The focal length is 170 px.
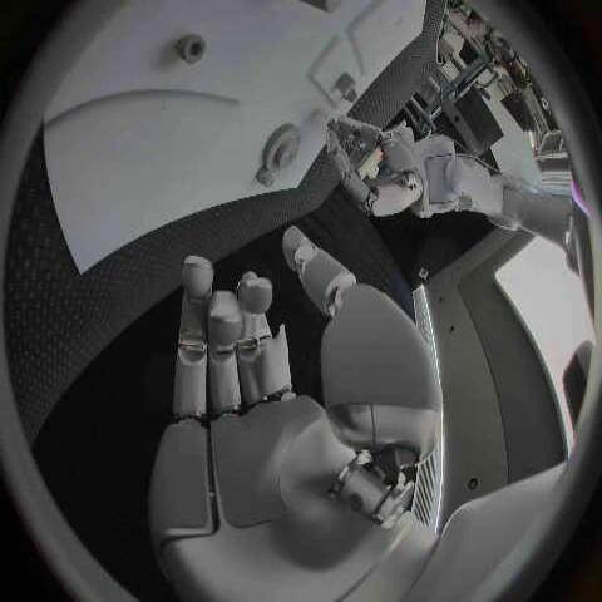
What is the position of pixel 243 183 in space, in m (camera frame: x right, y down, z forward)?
(-0.071, -0.126, 0.201)

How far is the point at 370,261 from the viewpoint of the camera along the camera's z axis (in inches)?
71.55

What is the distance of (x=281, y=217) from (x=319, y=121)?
26.3cm

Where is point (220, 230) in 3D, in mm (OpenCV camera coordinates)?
(-124, -92, 249)

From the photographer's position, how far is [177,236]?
0.572ft

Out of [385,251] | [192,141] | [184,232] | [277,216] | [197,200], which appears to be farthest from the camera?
[385,251]

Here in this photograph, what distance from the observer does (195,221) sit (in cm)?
18.5

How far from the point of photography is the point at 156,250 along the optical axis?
0.155m

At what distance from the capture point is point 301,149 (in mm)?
240

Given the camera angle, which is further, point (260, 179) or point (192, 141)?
point (260, 179)

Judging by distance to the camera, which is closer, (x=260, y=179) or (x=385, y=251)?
(x=260, y=179)

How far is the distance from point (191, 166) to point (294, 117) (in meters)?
0.135

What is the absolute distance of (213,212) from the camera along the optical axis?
20.6 centimetres

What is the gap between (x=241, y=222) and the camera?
291 mm

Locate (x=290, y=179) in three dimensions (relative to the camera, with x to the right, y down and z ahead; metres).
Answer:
(-0.012, -0.190, 0.301)

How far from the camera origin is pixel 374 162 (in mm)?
1094

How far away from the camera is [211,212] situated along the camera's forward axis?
0.200 metres

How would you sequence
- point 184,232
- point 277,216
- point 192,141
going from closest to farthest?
1. point 192,141
2. point 184,232
3. point 277,216

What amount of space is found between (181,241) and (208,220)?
4.5 cm

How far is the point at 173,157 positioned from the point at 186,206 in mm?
56

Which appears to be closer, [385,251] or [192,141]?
[192,141]

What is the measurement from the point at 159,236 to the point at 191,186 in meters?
0.062

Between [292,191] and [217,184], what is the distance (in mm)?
242
